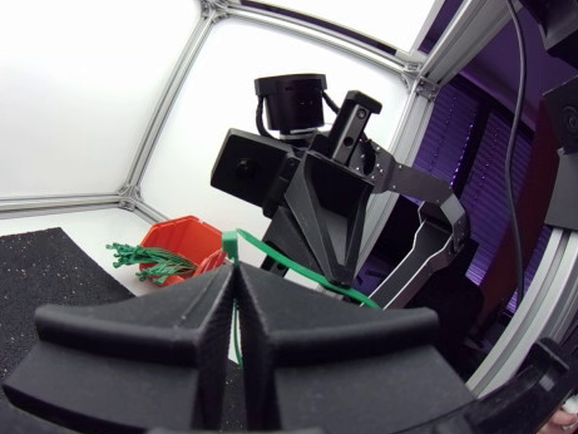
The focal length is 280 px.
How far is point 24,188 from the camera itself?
0.46 meters

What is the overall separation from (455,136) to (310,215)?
2732 millimetres

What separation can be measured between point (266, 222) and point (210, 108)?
1.300 feet

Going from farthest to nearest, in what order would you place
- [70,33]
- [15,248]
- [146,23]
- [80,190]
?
1. [80,190]
2. [146,23]
3. [70,33]
4. [15,248]

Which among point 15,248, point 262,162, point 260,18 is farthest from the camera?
point 260,18

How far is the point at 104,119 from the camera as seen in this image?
630 mm

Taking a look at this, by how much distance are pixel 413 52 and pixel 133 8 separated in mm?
746

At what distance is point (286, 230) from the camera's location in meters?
0.16

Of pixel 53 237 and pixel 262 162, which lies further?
pixel 53 237

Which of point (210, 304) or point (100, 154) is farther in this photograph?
point (100, 154)

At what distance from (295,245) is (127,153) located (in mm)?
858

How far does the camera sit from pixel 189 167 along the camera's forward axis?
0.85m

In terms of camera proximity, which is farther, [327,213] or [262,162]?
[262,162]

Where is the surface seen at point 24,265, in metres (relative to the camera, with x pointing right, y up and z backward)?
(-0.454, -0.101, -0.333)

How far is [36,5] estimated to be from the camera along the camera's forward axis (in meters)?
0.26

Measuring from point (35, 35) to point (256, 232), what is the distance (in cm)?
77.6

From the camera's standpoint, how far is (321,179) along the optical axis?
169mm

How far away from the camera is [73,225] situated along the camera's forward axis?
565 millimetres

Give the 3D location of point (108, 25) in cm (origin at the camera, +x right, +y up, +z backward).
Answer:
(-41.4, 46.1, -46.4)

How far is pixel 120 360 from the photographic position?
36 millimetres

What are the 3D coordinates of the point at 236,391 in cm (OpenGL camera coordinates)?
(-7.1, -28.7, -39.6)

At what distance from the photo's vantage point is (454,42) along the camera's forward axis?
0.44m

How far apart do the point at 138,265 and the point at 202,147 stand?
0.42 meters
